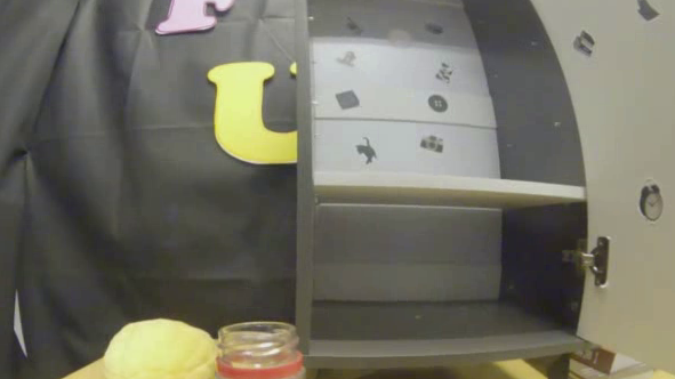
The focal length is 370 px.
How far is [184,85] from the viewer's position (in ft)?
2.677

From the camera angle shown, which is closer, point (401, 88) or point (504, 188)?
point (504, 188)

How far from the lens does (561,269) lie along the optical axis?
1.489 feet

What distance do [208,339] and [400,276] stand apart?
0.365 metres

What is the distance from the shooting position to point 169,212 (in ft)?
2.475

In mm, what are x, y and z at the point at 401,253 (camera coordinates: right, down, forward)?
(121, 131, 659)

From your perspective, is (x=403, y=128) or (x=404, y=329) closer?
(x=404, y=329)

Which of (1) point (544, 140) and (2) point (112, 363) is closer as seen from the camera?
(2) point (112, 363)

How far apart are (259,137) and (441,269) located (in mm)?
495

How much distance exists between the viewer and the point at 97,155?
73.5 centimetres

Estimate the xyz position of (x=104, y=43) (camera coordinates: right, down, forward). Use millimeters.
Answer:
(-628, -515, 824)

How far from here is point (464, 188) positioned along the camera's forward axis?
0.391 meters

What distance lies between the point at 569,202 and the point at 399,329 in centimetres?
31.4

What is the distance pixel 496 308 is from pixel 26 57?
128.1 cm

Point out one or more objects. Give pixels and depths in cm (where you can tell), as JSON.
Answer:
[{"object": "cabinet", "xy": [428, 175]}, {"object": "yellow ball", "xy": [161, 362], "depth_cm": 40.4}]

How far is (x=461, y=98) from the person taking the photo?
73.0 cm

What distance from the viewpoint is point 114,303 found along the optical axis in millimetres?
735

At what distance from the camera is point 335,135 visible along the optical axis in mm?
715
